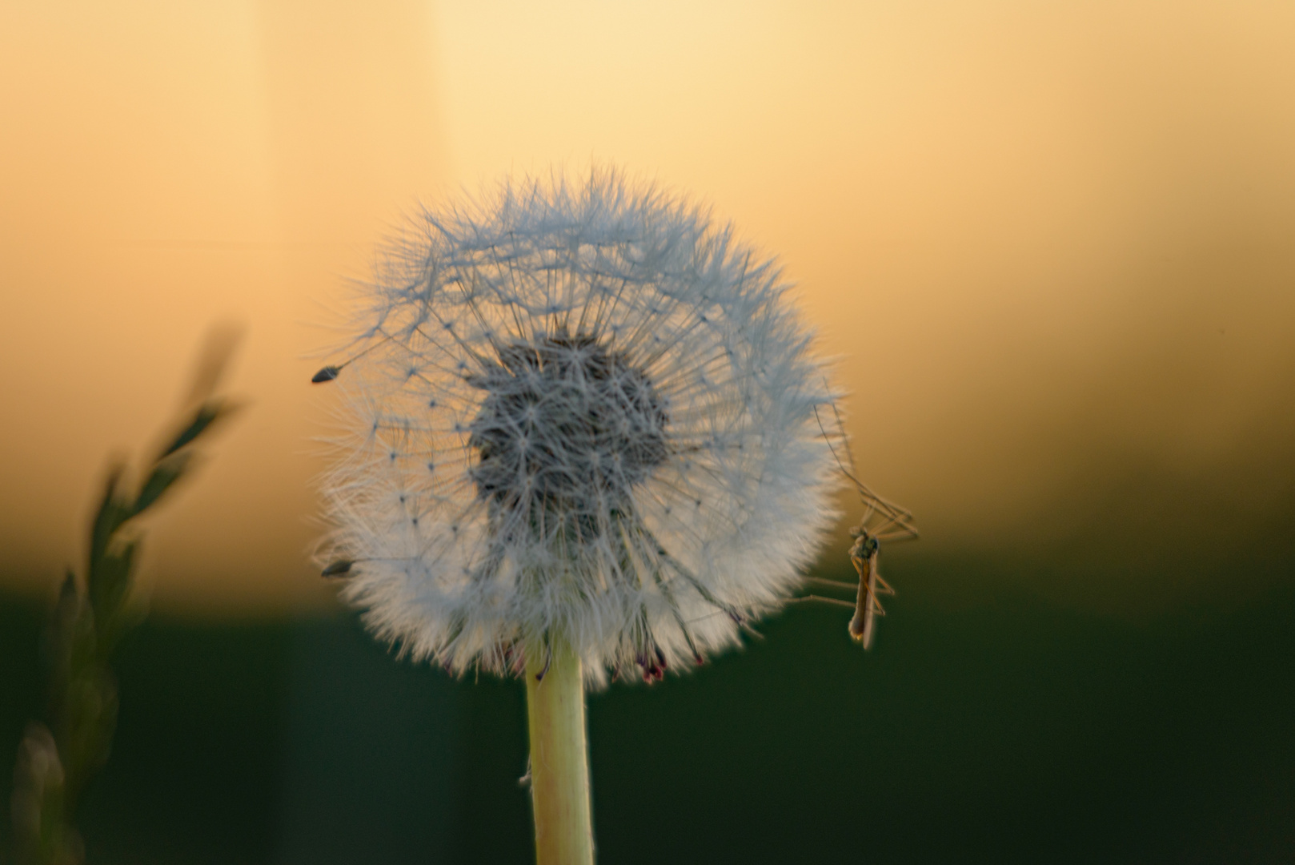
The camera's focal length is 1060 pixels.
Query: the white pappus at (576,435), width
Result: I'd estimate 4.2 cm.
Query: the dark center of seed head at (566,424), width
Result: I'd estimate 1.5 cm.
